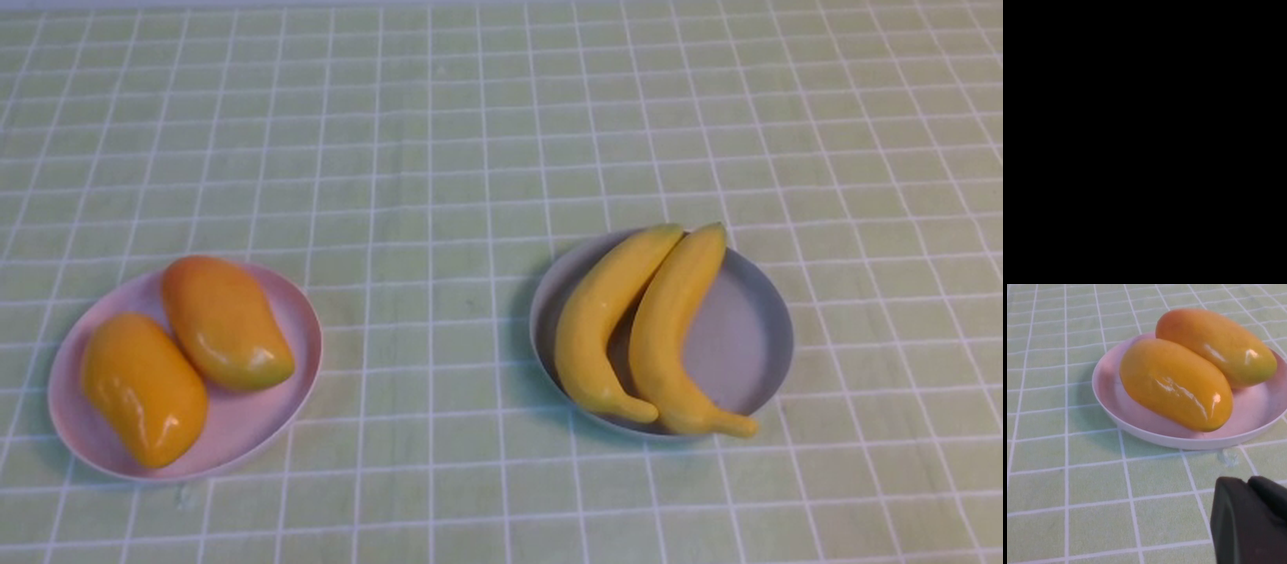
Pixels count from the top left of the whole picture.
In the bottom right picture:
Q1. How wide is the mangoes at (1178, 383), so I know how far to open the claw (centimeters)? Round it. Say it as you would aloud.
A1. six centimetres

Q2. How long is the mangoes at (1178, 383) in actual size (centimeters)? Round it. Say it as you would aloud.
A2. eleven centimetres

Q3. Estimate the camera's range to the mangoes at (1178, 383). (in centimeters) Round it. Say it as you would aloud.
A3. twenty-eight centimetres

